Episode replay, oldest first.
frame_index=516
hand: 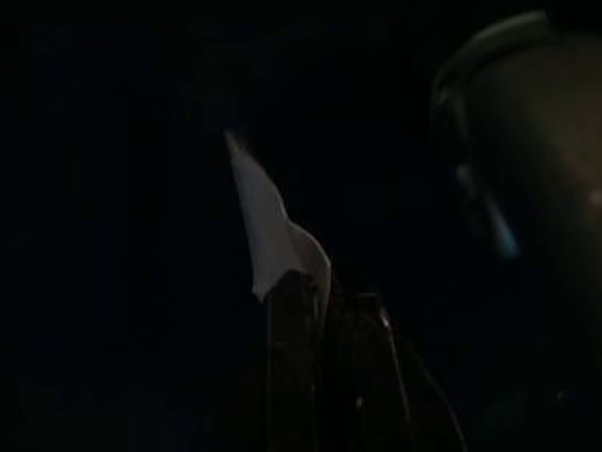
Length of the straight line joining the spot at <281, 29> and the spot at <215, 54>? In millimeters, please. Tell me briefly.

Best guess: 70 millimeters.

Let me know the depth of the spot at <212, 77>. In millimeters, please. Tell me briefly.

It's about 616 millimeters away.

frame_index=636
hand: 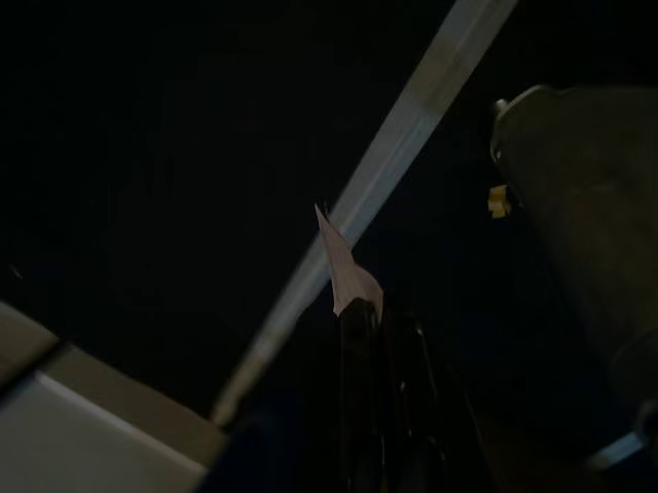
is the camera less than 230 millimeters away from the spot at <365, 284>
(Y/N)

Y

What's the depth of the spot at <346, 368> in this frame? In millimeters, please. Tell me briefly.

It's 76 millimeters away.

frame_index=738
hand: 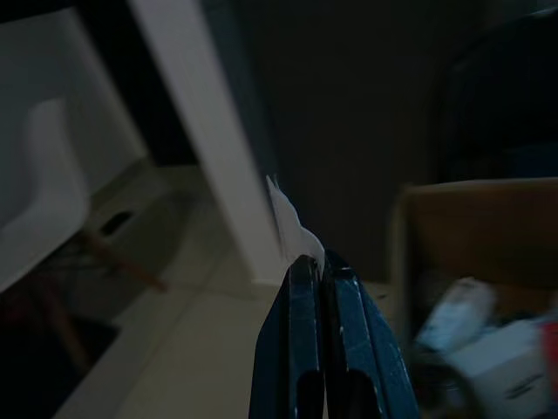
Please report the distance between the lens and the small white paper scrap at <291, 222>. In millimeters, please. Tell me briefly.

109 millimeters, roughly.

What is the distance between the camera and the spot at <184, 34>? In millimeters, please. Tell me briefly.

I'd say 815 millimeters.

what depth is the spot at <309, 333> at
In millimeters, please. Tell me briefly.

It's about 71 millimeters away.

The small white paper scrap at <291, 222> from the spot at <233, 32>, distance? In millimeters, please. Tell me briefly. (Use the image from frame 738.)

Just about 848 millimeters.

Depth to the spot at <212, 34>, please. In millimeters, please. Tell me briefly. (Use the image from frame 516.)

Close to 605 millimeters.

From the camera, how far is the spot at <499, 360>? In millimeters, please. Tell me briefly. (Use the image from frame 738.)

396 millimeters from the camera.

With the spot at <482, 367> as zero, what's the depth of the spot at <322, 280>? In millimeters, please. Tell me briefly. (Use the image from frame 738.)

Something like -309 millimeters.

